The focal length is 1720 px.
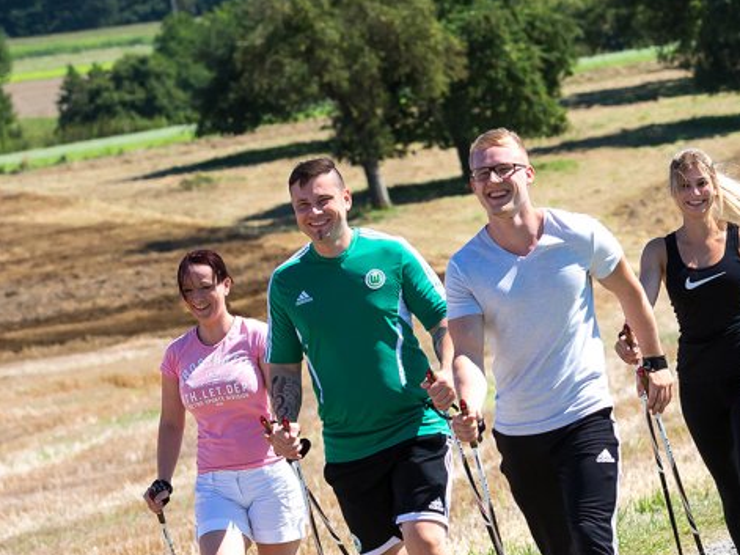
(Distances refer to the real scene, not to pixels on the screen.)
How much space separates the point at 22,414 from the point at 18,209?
42.8 metres

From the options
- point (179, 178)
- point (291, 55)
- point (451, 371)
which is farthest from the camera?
point (179, 178)

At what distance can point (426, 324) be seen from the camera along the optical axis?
7.96 metres

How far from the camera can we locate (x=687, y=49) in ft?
221

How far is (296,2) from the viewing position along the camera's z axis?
182 ft

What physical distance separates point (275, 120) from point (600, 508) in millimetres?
56459

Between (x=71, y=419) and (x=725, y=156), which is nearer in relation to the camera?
(x=71, y=419)

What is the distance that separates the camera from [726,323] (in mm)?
8627

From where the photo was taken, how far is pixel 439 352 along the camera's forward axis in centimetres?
792

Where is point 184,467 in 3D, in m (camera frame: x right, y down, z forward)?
(-2.40, 2.49, 22.85)

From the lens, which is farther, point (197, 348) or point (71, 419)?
point (71, 419)

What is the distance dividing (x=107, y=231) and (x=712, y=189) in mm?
54480

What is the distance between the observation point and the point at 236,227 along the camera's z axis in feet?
195

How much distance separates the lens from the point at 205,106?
6946 centimetres

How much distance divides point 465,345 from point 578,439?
0.66 m

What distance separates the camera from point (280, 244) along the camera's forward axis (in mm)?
54351

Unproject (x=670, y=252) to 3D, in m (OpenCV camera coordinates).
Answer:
(1.54, -0.13, 8.78)

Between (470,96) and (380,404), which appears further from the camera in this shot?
(470,96)

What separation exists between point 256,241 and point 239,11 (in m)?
8.01

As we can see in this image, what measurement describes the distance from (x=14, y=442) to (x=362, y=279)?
19423 mm

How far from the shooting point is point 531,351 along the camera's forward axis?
761 cm

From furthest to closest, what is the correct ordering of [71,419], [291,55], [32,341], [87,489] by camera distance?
1. [291,55]
2. [32,341]
3. [71,419]
4. [87,489]

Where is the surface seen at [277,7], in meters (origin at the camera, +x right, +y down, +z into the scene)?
(-2.87, -8.51, 55.37)
